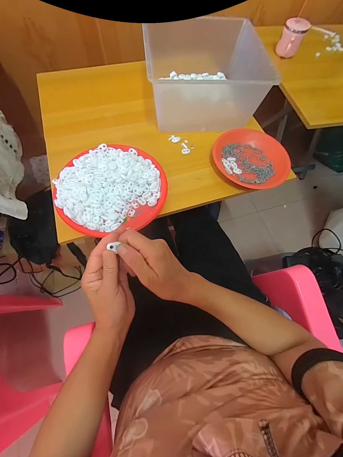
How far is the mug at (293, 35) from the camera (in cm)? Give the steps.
Edge pixels: (301, 18), (279, 57)
Physical size: about 15.9 cm
Size in the image = sqrt((301 - 279)^2 + (57 - 18)^2) = 45 px
Focal length: about 190 px
Depth = focal length * physical size / size in the image = 190 * 15.9 / 45 = 67.1 cm
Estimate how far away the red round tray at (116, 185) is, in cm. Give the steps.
Edge pixels: (53, 190), (167, 190)
Physical size: about 26.4 cm
Size in the image = 167 - 53 = 114 px
Depth = focal length * physical size / size in the image = 190 * 26.4 / 114 = 44.0 cm
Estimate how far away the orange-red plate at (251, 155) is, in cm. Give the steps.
Edge pixels: (212, 159), (290, 159)
Physical size: about 20.4 cm
Size in the image = 290 - 212 = 78 px
Depth = focal length * physical size / size in the image = 190 * 20.4 / 78 = 49.7 cm
